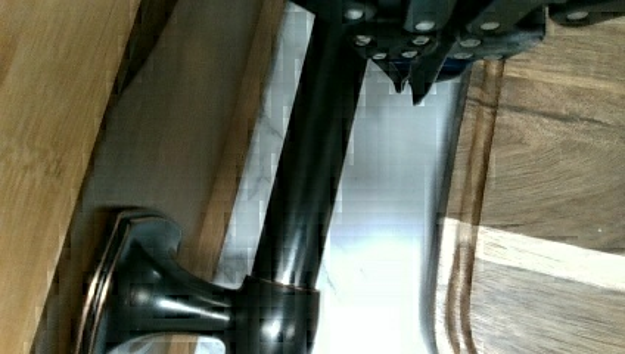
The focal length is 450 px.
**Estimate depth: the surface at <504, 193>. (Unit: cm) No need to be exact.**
Close to 21 centimetres.

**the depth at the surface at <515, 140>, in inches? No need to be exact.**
I'd estimate 8 inches.

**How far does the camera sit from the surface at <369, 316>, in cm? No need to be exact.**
Estimated at 21 centimetres.

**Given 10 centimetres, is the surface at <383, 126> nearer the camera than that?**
No

